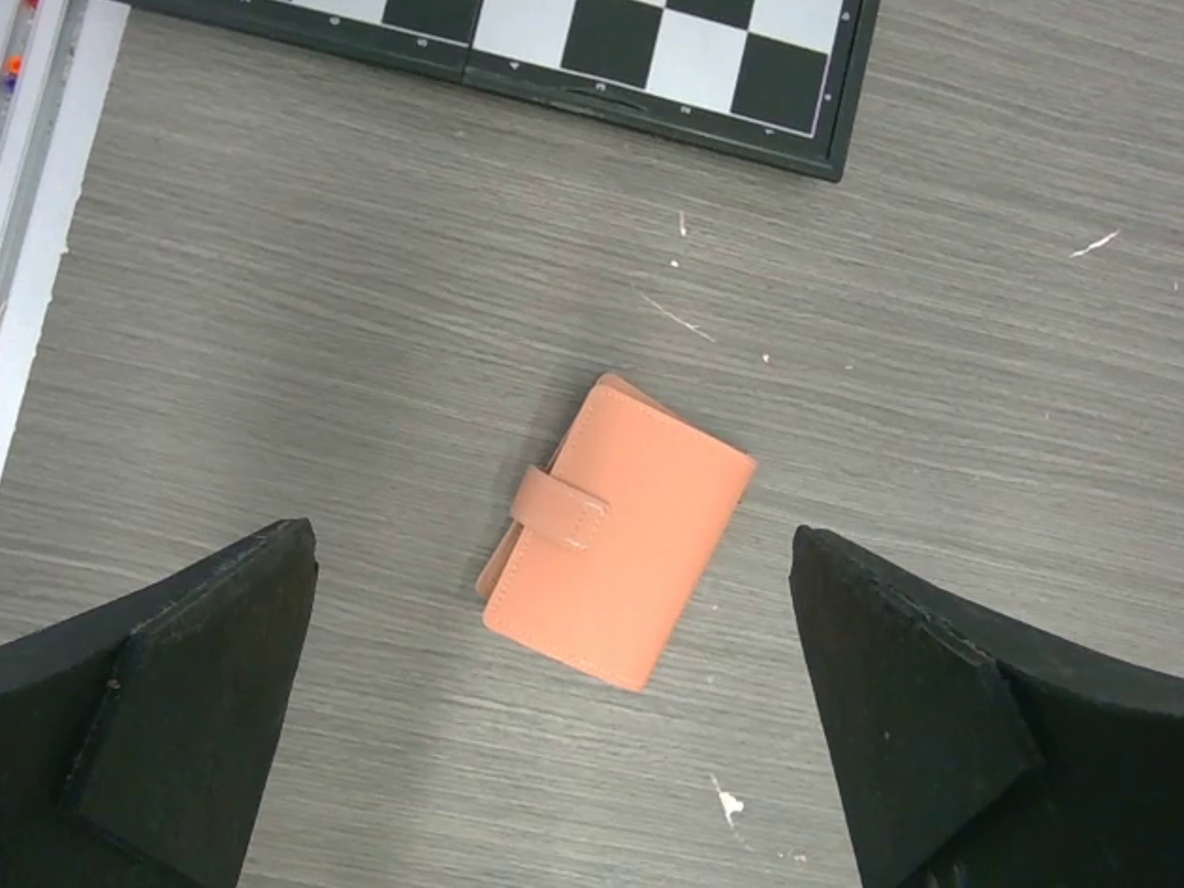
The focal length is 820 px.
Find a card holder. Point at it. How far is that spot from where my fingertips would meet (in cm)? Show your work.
Where the fingertips would meet: at (547, 538), depth: about 14.9 cm
Card holder: at (622, 510), depth: about 31.5 cm
Forward = object depth - fingertip depth = 31.5 - 14.9 = 16.6 cm
Right of the fingertips: about 2.5 cm
Down from the fingertips: about 1.0 cm
Straight-line distance = sqrt(forward^2 + right^2 + down^2) = sqrt(16.6^2 + 2.5^2 + 1.0^2) = 16.8 cm
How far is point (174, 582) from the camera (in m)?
0.111
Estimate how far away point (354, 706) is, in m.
0.330
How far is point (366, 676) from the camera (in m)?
0.331
